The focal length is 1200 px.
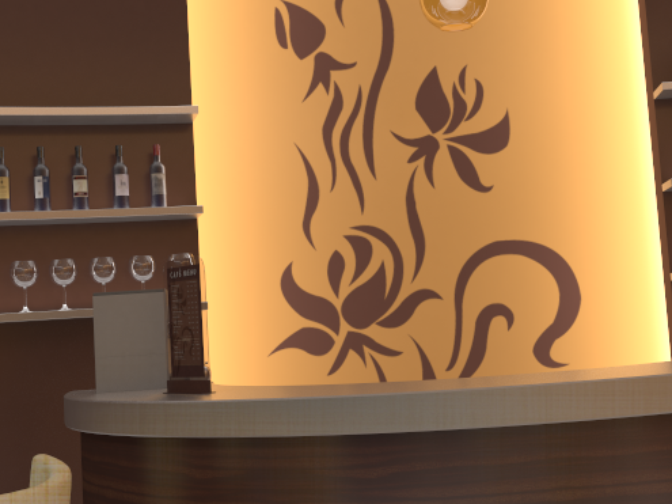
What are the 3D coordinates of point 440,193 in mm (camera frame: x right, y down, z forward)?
(557, -312, 6386)

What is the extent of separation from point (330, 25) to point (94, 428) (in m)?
3.30

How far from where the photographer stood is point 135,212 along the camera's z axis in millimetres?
5242

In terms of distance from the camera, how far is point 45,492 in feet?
8.56

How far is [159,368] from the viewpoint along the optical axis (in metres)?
4.18

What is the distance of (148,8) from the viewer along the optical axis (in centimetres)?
557

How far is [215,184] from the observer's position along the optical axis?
6349 millimetres

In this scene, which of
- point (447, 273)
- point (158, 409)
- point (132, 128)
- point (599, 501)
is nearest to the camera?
point (599, 501)

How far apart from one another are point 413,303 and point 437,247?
32cm

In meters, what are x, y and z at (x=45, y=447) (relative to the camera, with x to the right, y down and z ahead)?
(-1.25, 0.84, 5.31)

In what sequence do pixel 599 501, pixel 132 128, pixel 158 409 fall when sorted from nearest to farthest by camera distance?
pixel 599 501
pixel 158 409
pixel 132 128

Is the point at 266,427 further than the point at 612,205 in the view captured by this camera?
No

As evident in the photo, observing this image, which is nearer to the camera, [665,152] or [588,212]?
[665,152]

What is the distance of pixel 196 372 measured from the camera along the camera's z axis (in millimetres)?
3718

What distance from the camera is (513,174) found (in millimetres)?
6404

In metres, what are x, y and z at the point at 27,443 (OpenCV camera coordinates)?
(-1.32, 0.82, 5.29)

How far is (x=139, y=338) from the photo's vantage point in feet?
13.7

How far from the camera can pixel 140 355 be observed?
13.7ft

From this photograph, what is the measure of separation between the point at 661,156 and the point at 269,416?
123 inches

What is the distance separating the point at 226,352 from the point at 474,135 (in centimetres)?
174

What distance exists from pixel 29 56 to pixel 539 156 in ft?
8.84

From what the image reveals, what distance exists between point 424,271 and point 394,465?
3.28 m

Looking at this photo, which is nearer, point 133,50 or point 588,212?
point 133,50
